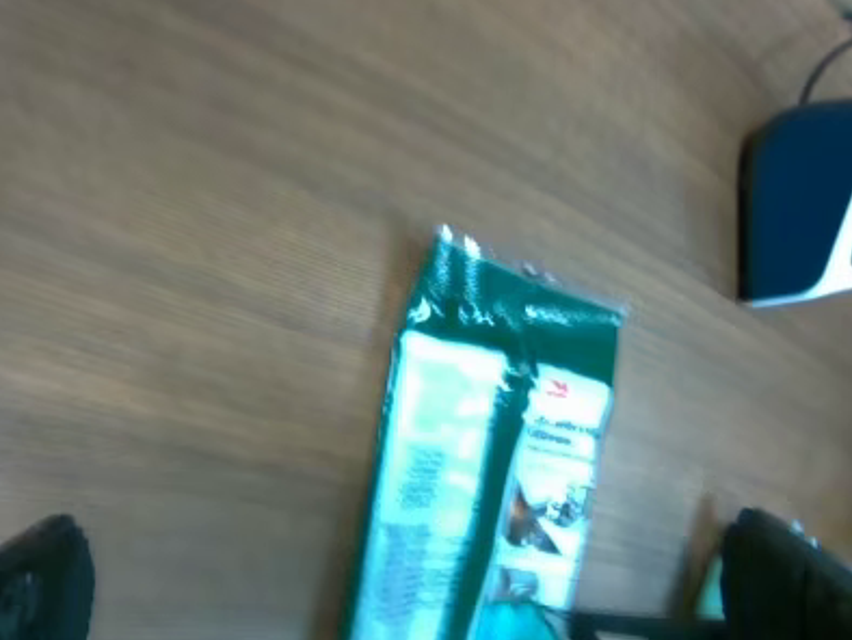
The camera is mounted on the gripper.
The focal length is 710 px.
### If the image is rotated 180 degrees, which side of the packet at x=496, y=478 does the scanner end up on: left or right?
left

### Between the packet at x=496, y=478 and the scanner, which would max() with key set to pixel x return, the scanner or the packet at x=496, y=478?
the scanner

